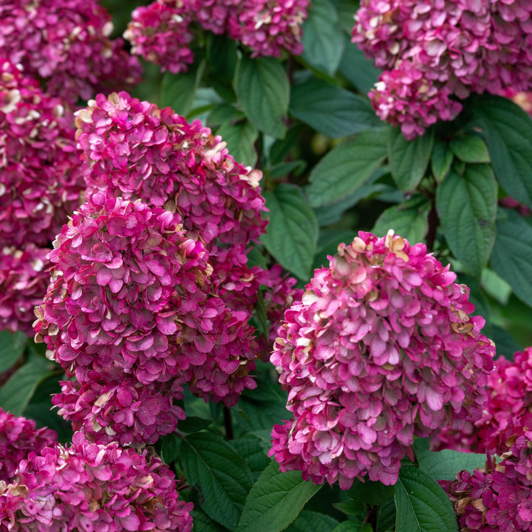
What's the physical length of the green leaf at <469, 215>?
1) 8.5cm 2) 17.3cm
1
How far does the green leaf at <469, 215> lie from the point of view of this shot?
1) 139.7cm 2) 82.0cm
2
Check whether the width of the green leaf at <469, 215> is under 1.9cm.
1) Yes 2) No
2
